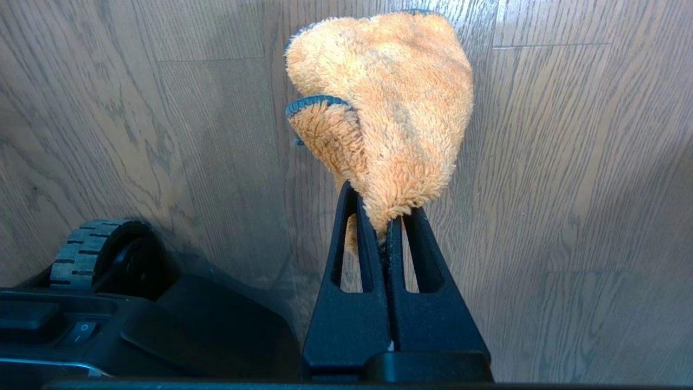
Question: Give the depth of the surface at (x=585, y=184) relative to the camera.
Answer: 43.6 cm

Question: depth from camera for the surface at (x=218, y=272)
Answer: 53.4 cm

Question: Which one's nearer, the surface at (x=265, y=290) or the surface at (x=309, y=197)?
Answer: The surface at (x=309, y=197)

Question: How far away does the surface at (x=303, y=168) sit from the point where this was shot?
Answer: 44.3 cm

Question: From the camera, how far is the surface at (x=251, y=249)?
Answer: 50.8 cm

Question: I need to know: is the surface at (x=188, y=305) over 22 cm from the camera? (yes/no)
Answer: Yes

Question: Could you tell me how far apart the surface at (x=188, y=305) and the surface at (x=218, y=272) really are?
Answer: 8.5 cm

